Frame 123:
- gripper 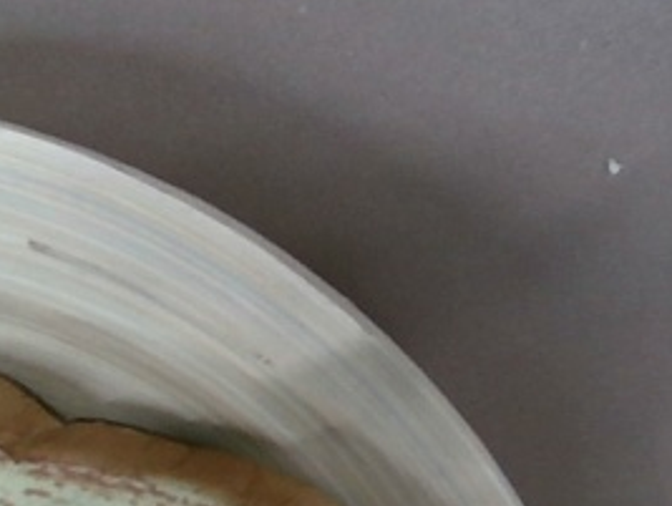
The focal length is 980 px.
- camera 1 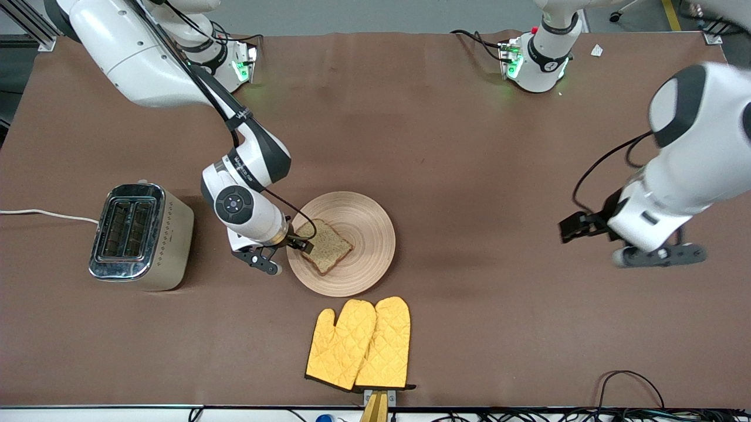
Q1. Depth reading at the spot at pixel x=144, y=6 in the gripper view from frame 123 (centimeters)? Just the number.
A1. 20.1

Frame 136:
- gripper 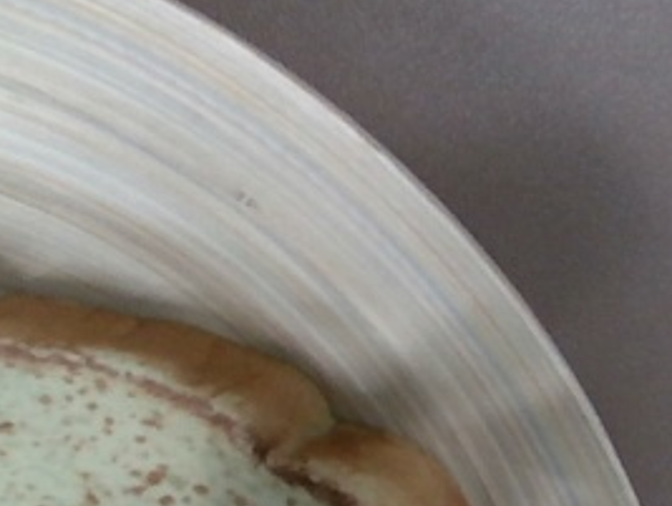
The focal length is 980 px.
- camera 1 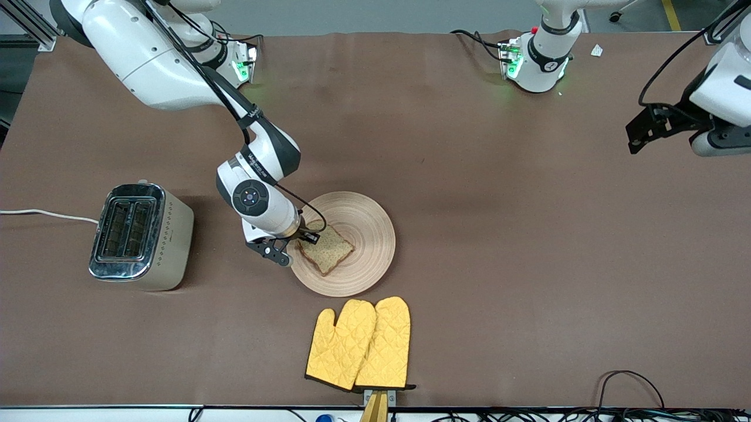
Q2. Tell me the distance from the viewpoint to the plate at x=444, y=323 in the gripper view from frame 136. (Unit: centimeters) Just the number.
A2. 13.6

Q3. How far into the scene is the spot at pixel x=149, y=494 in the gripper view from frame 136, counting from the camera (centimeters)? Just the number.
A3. 14.4

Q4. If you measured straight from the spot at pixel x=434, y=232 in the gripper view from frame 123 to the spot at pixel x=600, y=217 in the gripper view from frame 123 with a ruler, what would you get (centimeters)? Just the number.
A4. 3.5

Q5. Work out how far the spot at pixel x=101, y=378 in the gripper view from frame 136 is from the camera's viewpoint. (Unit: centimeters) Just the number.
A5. 14.0

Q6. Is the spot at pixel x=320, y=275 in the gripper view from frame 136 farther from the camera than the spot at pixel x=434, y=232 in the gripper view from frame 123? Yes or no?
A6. no

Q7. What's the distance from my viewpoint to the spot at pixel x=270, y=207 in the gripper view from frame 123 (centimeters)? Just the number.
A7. 20.7

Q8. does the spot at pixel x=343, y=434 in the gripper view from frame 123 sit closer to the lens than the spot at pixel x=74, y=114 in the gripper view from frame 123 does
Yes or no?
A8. yes

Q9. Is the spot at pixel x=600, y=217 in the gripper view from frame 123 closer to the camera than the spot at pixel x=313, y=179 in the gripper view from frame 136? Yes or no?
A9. no

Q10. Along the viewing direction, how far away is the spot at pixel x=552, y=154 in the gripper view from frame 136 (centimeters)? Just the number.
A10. 17.0

